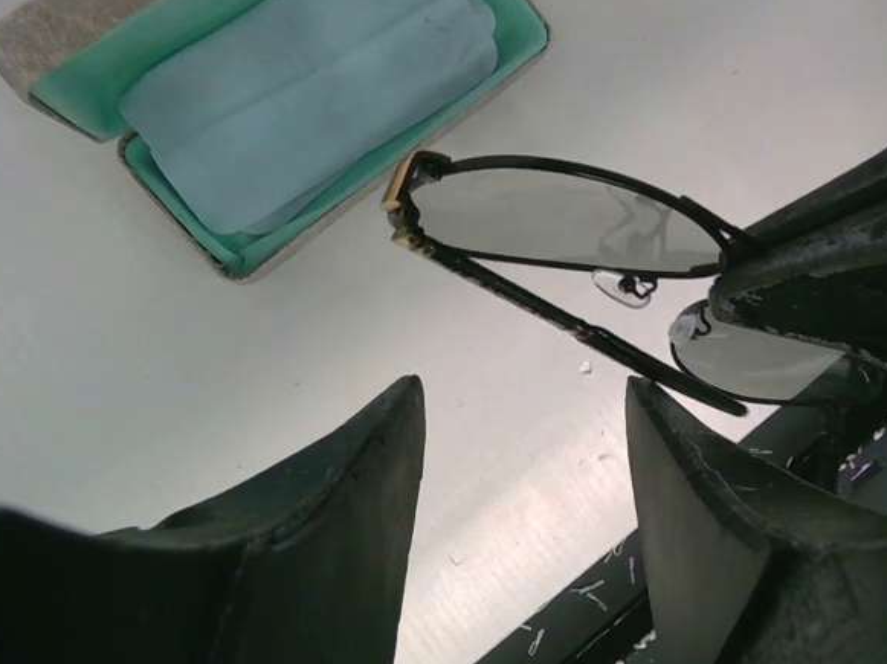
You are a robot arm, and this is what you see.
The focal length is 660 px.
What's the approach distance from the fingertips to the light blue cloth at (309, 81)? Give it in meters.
0.147 meters
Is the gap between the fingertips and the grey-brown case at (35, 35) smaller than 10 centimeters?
No
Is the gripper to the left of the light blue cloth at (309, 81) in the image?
No
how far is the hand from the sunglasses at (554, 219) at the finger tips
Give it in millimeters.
49 millimeters
